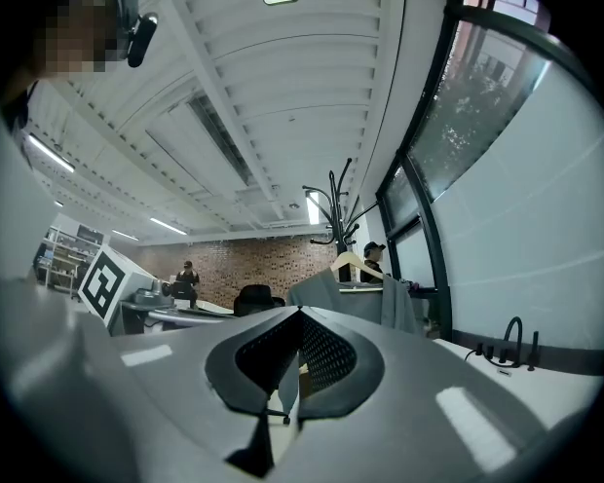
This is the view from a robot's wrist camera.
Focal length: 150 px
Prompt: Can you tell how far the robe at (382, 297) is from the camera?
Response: approximately 468 mm

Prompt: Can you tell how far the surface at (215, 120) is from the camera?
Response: approximately 1257 mm

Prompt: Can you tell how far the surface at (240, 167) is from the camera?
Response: approximately 1891 mm

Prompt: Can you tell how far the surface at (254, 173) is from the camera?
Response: approximately 1979 mm

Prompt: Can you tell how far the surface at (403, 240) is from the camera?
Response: approximately 1729 mm

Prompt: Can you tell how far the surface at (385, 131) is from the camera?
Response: approximately 1276 mm

